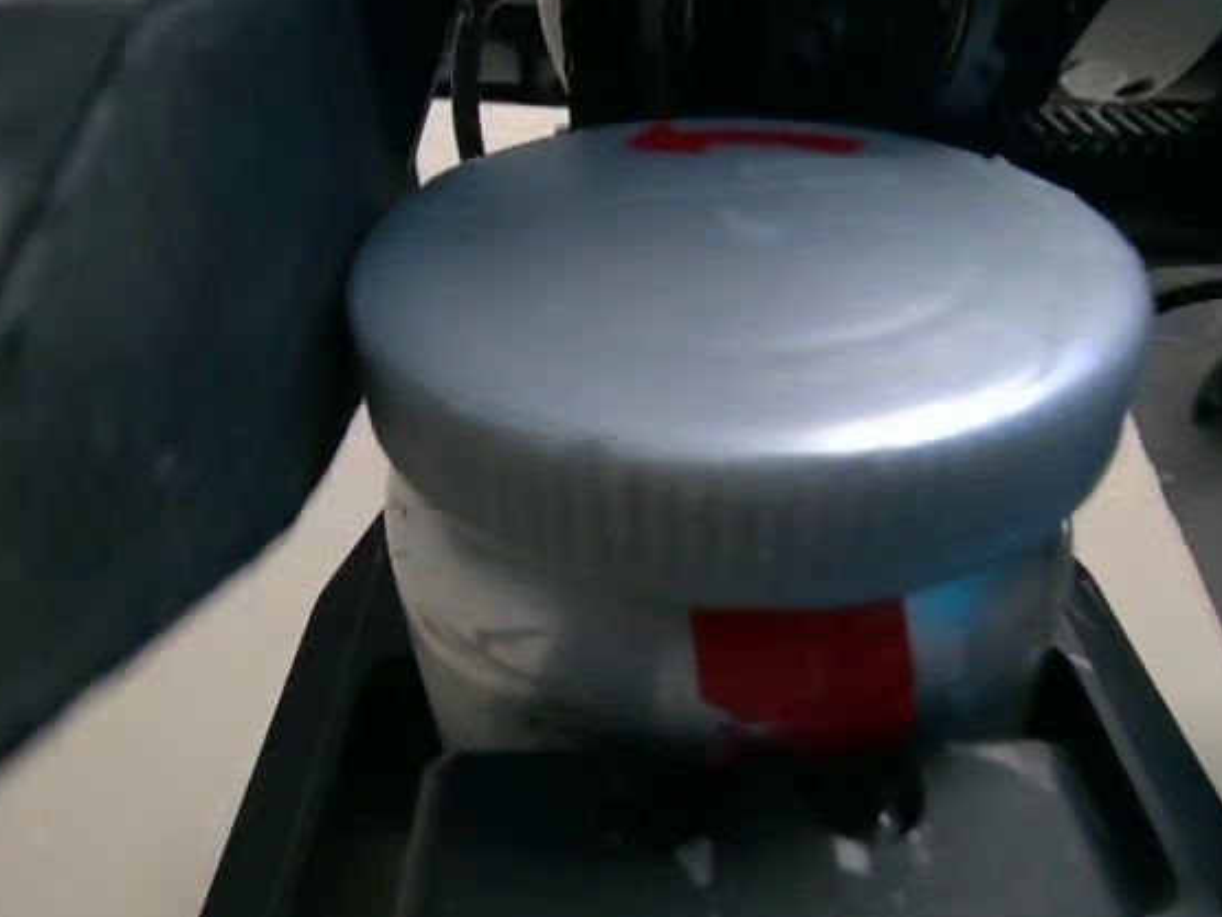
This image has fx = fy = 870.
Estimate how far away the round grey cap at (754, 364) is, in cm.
6.1
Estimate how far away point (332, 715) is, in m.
0.07
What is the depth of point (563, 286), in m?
0.07
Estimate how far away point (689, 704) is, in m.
0.06
